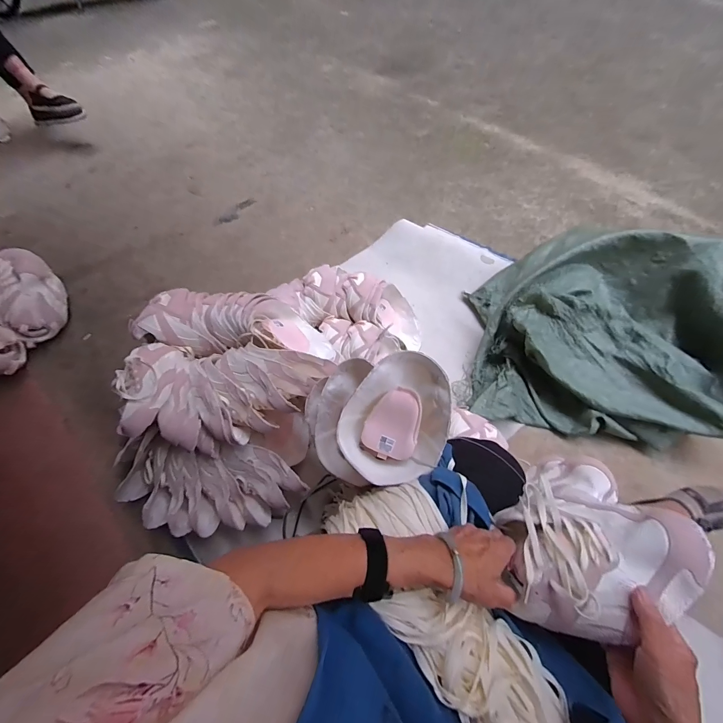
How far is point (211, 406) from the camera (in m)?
0.62
